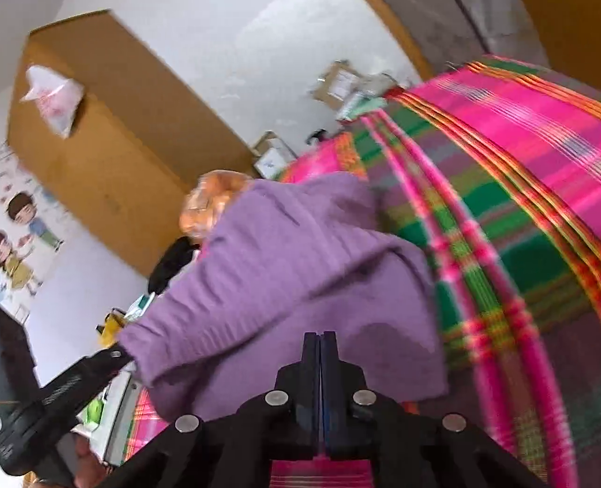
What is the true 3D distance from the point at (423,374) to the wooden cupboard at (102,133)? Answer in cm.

Straight line: 129.4 centimetres.

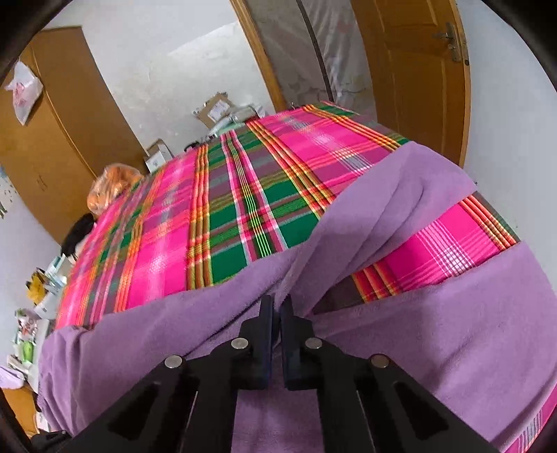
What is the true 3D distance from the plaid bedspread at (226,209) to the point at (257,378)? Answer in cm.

Straight line: 22.3 centimetres.

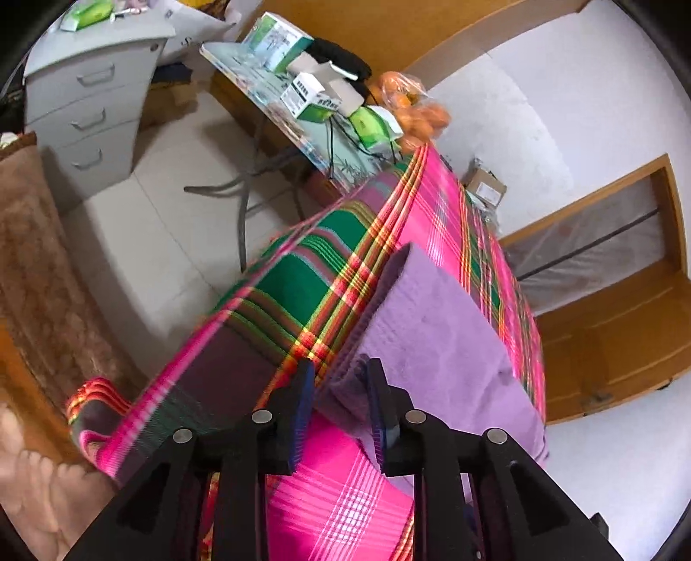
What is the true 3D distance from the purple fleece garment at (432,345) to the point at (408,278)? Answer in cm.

Straight line: 4.9 centimetres.

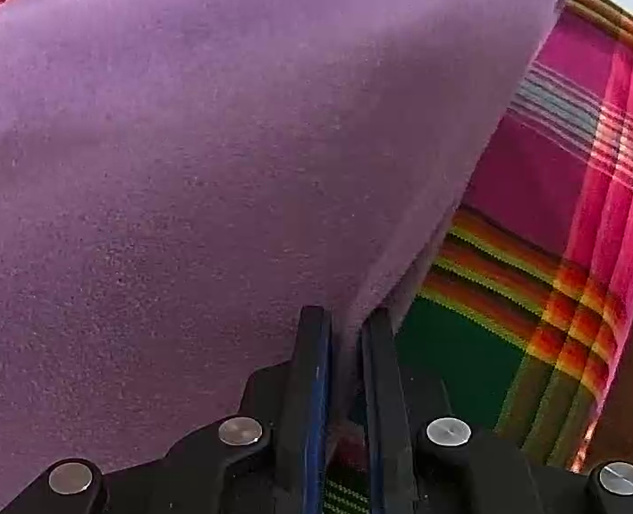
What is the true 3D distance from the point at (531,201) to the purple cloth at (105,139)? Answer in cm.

Straight line: 12.1 centimetres.

